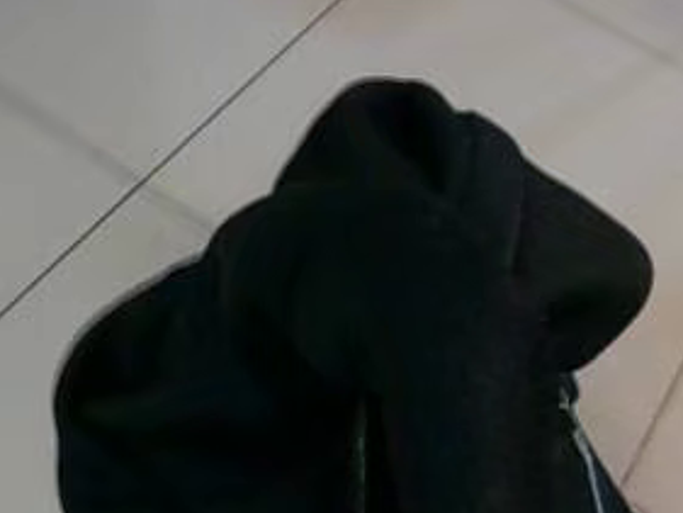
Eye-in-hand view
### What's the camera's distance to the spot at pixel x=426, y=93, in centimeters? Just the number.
12.4

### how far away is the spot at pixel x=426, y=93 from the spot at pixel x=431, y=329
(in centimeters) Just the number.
5.3

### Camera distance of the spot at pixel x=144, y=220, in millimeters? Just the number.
967

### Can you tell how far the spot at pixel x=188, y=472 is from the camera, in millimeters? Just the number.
121

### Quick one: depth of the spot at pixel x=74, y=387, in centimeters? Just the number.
13.5

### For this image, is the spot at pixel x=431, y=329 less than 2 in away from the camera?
no

